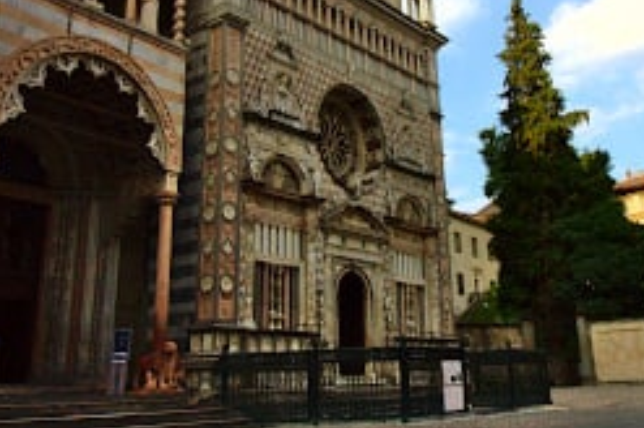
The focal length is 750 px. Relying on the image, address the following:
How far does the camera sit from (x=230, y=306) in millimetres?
17015

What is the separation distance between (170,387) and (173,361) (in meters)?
0.49

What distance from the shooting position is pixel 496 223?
29.8 metres

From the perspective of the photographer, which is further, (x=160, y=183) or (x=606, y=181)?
(x=606, y=181)

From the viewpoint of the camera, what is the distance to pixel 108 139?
17084 millimetres

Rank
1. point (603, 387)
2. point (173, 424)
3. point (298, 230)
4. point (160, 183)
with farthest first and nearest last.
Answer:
point (603, 387) → point (298, 230) → point (160, 183) → point (173, 424)

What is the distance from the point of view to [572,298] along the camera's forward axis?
27739 mm

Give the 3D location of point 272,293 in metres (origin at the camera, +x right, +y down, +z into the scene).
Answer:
(-1.19, 1.89, 18.84)

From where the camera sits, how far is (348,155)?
23280mm

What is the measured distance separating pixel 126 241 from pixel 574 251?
55.8 ft

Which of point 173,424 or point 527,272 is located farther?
point 527,272

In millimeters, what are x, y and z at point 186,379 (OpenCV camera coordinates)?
(-2652, 3206, 15365)

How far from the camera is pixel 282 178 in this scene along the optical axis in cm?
1950

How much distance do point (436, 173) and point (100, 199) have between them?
40.3ft

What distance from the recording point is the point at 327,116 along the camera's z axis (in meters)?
22.7

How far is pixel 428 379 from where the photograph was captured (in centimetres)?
1451

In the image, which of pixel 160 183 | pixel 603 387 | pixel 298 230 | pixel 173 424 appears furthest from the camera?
pixel 603 387

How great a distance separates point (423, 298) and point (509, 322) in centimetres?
700

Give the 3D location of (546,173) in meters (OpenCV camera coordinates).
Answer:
(8.85, -1.65, 28.99)

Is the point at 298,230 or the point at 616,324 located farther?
the point at 616,324

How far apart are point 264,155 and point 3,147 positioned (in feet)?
19.6

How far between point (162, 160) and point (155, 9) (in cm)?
338

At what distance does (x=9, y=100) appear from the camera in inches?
501
